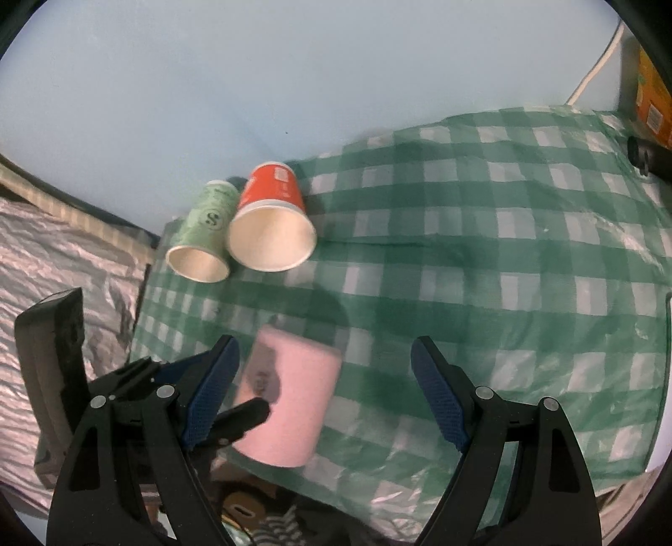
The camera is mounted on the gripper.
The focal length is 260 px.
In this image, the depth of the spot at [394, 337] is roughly 20 cm.
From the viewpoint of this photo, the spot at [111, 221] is 54 cm away.
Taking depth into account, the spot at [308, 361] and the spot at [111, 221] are 73 cm apart.
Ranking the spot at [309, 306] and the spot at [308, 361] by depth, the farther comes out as the spot at [309, 306].
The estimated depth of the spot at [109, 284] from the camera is 53 cm.
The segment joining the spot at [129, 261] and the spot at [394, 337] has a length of 72 cm.
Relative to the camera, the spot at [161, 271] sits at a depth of 46 cm.
